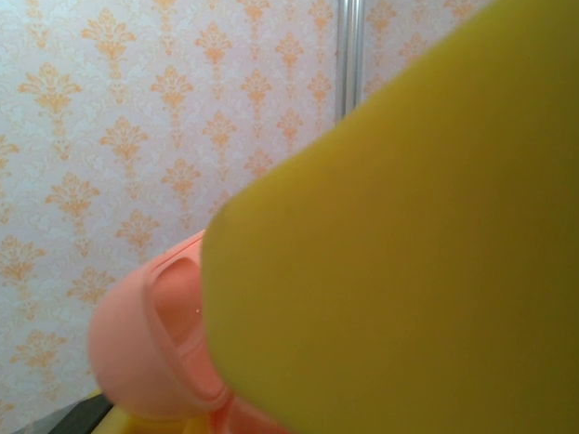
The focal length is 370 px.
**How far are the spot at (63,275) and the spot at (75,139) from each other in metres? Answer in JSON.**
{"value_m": 0.170}

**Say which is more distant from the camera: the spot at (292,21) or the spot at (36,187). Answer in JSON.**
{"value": "spot at (292,21)"}

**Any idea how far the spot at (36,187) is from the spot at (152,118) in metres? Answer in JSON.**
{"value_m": 0.162}

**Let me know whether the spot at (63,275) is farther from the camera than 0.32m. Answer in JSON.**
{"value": true}

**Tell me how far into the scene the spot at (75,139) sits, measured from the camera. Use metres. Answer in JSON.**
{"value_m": 0.432}

